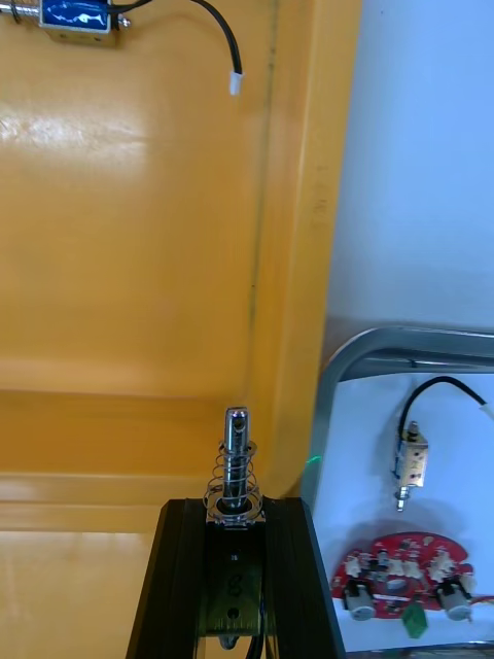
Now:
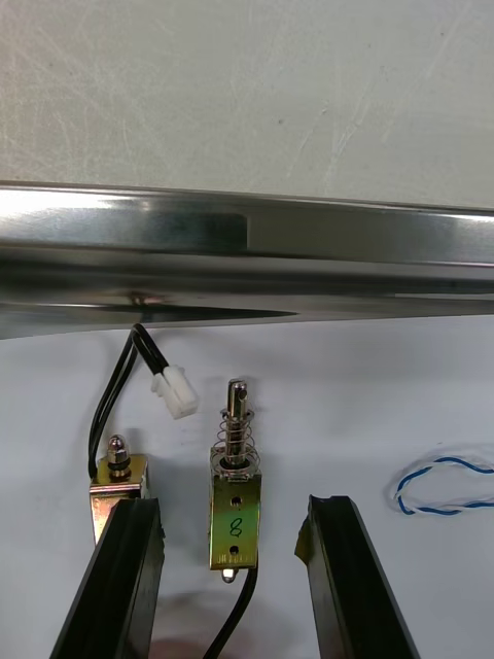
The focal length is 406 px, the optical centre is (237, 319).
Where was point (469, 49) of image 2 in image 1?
out of view
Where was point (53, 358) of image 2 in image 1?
[387, 384]
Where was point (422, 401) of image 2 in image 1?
out of view
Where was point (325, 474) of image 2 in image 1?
out of view
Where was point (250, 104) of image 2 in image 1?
out of view
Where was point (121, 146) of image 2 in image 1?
[435, 291]
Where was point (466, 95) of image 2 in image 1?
out of view
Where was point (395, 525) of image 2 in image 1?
out of view
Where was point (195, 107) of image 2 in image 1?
[471, 275]
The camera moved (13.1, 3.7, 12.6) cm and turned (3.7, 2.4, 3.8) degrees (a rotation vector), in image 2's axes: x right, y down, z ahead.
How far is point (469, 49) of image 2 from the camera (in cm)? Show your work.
Match in image 1: out of view, so can't triangulate
Depth ≈ 11.0 cm
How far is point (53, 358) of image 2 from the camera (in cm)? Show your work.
Match in image 1: (387, 384)
Lens distortion: small
Without the rotation = (387, 384) rotated by (-3.7, -2.4, -3.8) degrees = (374, 400)
Disparity in x = 374 - 53 = 321 px
Pixels from centre = 374 - 237 = 137 px
Depth = (focal length · move right - pixels from centre · move ahead) / disparity = (406 · 13.1 - 137 · 12.6) / 321 = (5318.6 - 1726.2) / 321 = 3592.4 / 321 = 11.2 cm
